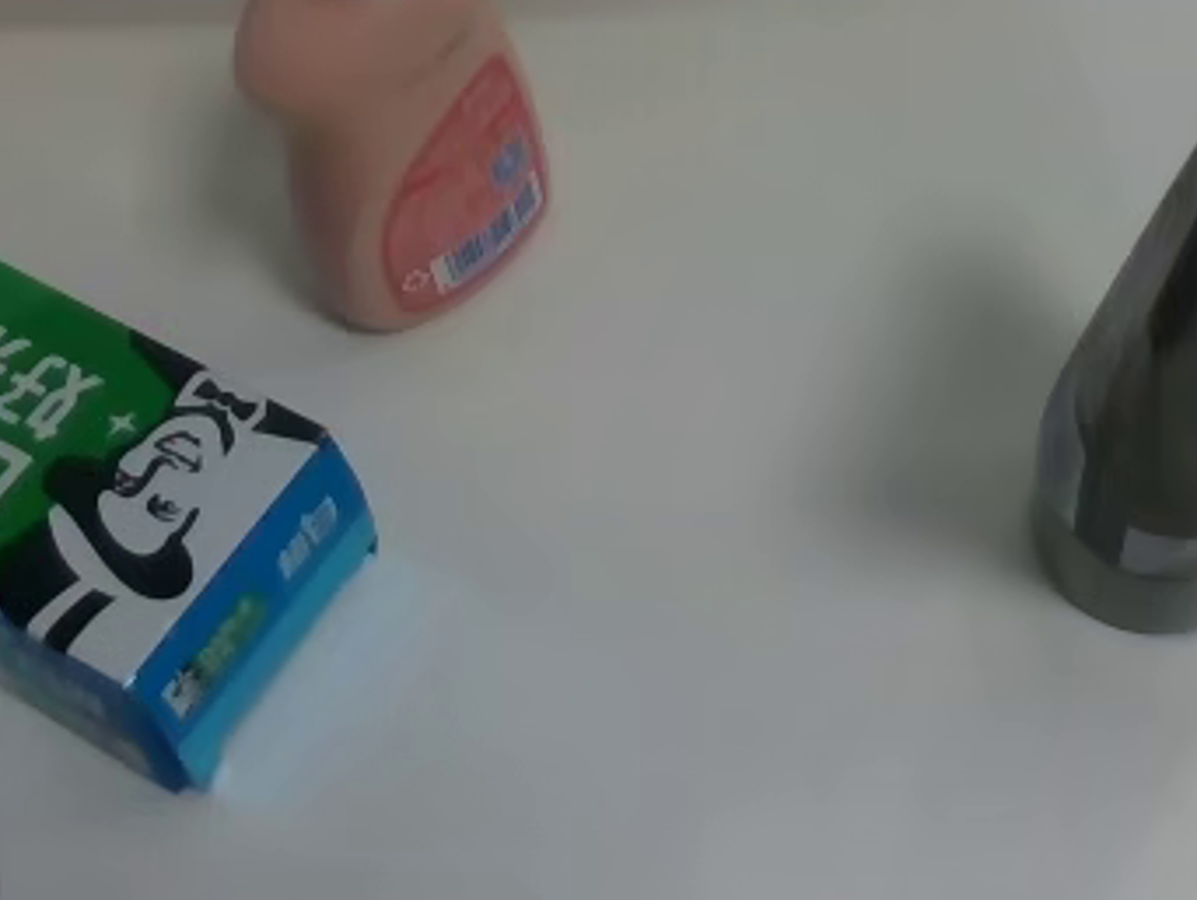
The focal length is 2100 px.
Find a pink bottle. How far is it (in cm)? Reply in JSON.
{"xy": [369, 43], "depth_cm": 37.6}
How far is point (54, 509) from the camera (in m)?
0.372
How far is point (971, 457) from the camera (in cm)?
42.0
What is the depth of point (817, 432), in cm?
42.4
